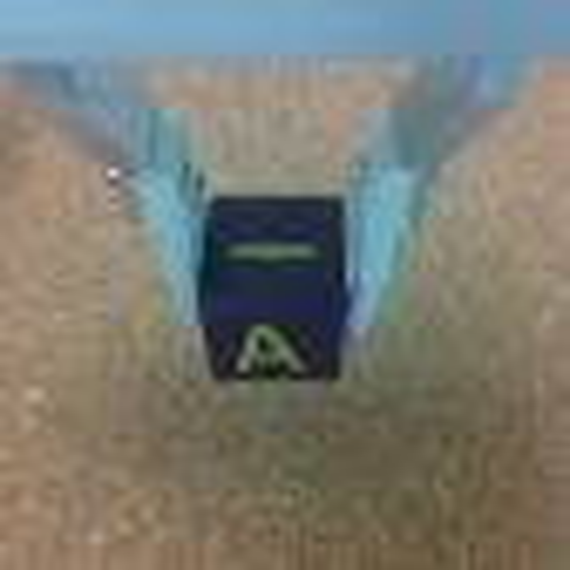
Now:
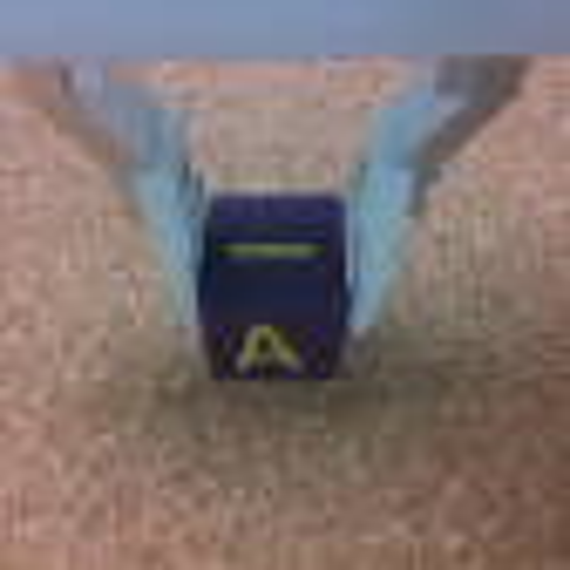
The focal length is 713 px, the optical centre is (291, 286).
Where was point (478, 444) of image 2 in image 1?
[463, 442]
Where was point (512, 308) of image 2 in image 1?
[495, 354]
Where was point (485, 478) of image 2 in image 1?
[465, 464]
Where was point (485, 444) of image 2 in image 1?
[467, 443]
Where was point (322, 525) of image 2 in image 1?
[366, 478]
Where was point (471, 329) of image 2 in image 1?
[469, 364]
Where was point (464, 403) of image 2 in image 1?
[459, 414]
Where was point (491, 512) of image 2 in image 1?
[466, 485]
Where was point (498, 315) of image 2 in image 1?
[486, 357]
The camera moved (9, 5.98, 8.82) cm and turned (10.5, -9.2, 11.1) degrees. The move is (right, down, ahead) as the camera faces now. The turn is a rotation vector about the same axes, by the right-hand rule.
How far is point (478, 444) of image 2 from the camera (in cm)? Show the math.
Match in image 1: (463, 442)
Lens distortion: small
With the camera's turn undone = (463, 442) rotated by (-10.5, 9.2, -11.1) degrees = (648, 546)
Disparity in x = 648 - 478 = 170 px
Pixels from centre = 648 - 291 = 357 px
Depth = (focal length * move right - pixels from centre * move ahead) / disparity = (713 * 9 - 357 * 8.82) / 170 = (6417 - 3148.74) / 170 = 3268.26 / 170 = 19.2 cm
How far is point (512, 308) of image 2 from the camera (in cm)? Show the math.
Match in image 1: (495, 354)
Lens distortion: small
With the camera's turn undone = (495, 354) rotated by (-10.5, 9.2, -11.1) degrees = (658, 441)
Disparity in x = 658 - 512 = 146 px
Pixels from centre = 658 - 291 = 367 px
Depth = (focal length * move right - pixels from centre * move ahead) / disparity = (713 * 9 - 367 * 8.82) / 146 = (6417 - 3236.94) / 146 = 3180.06 / 146 = 21.8 cm
